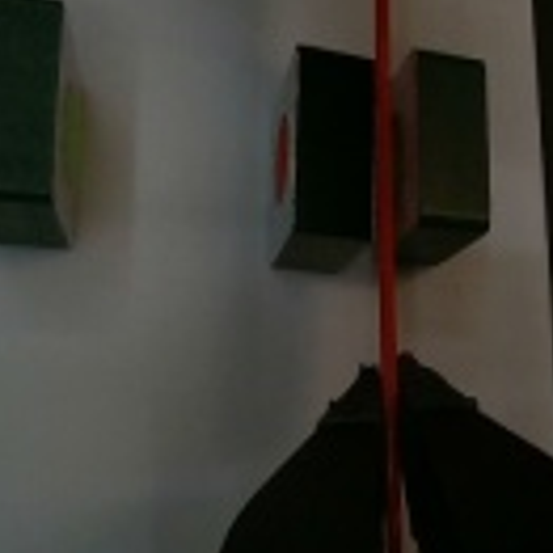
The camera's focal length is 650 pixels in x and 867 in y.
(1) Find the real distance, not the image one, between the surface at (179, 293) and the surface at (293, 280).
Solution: Approximately 32 millimeters
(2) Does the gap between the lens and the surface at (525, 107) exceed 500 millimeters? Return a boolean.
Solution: False
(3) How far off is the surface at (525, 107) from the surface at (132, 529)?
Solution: Approximately 154 millimeters
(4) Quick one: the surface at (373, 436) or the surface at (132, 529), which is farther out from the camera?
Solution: The surface at (132, 529)
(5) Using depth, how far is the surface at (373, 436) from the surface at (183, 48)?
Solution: Approximately 125 millimeters
